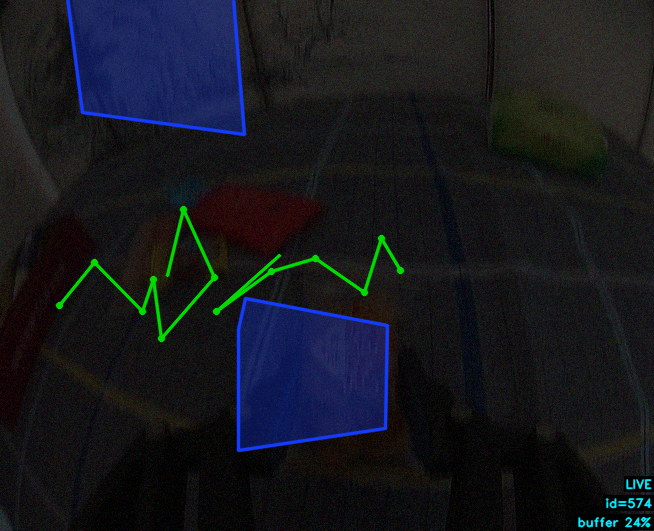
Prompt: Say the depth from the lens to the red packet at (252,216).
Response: 0.203 m.

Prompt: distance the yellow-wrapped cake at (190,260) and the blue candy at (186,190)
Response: 0.095 m.

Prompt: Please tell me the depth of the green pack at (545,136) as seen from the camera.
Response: 0.203 m.

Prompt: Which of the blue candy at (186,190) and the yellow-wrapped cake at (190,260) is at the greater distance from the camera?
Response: The blue candy.

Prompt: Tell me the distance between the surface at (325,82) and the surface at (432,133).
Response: 0.375 m.

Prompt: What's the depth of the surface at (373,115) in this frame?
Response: 0.357 m.

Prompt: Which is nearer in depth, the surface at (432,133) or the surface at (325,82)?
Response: The surface at (432,133).

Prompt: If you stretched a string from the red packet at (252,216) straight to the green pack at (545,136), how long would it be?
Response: 0.276 m.

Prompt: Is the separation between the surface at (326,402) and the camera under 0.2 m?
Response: Yep.

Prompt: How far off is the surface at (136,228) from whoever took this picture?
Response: 0.262 m.

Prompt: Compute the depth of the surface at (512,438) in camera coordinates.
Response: 0.060 m.

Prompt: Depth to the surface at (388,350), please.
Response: 0.106 m.

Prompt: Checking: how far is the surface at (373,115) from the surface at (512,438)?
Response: 0.391 m.

